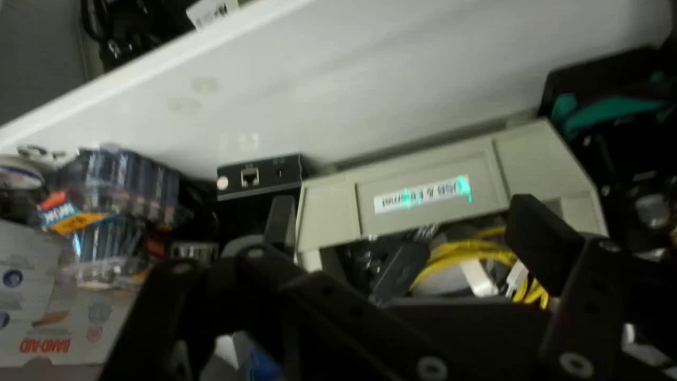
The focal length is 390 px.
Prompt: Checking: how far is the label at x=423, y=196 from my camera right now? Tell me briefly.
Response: Close to 11.3 inches.

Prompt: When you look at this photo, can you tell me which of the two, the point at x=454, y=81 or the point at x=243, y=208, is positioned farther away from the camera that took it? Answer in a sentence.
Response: I think the point at x=243, y=208.

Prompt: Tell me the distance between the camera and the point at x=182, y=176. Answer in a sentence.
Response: That's 14.3 inches.

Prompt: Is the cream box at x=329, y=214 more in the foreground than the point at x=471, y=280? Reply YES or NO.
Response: YES

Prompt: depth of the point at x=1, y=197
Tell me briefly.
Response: Depth: 12.8 inches.

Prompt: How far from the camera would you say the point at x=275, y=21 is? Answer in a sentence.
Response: Its depth is about 8.3 inches.

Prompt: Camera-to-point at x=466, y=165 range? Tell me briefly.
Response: Depth: 11.2 inches.

